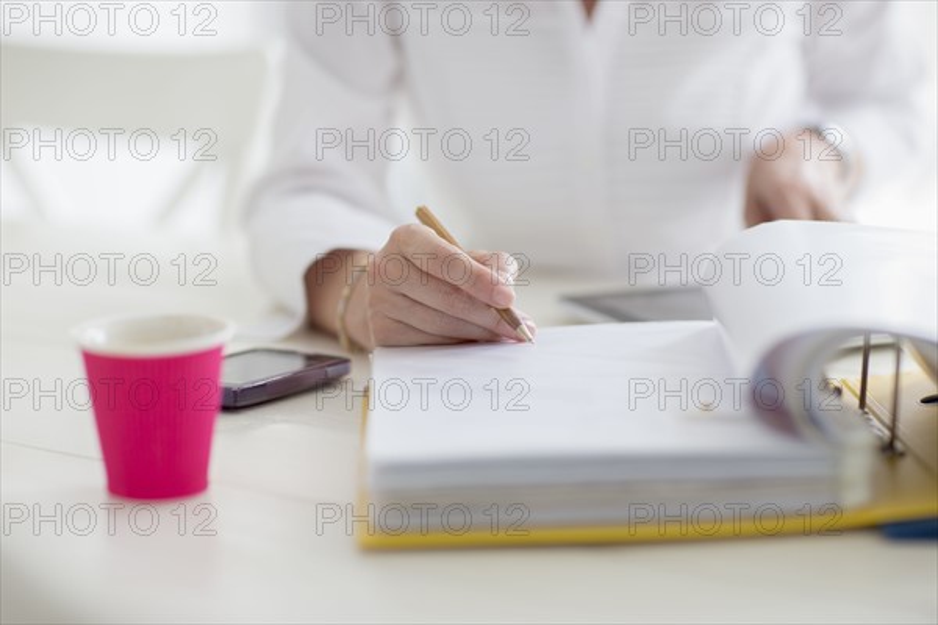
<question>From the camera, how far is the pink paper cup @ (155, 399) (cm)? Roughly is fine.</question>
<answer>approximately 86 centimetres</answer>
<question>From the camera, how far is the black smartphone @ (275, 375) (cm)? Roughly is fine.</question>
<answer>approximately 106 centimetres</answer>
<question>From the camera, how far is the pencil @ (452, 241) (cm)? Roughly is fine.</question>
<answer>approximately 102 centimetres</answer>
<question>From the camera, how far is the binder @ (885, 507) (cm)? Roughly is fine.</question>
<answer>approximately 83 centimetres</answer>
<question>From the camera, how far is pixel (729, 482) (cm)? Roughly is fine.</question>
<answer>approximately 82 centimetres</answer>
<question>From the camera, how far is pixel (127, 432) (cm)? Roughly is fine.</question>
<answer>approximately 87 centimetres</answer>
